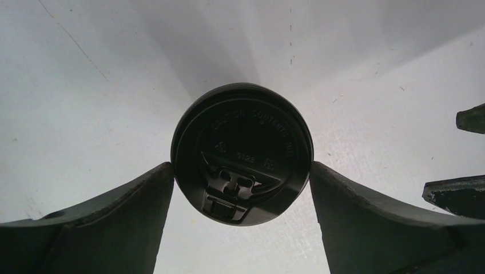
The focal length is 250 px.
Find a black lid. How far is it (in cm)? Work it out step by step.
Position in the image: (241, 156)
Edges: (199, 211), (283, 98)
Size in pixels = sqrt((283 - 199)^2 + (211 - 98)^2) = 141 px
True size ≈ 8.3 cm
Distance = focal length * true size / size in pixels = 250 * 8.3 / 141 = 14.7 cm
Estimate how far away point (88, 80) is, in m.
0.243
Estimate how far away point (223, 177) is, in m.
0.143
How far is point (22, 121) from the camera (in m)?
0.252
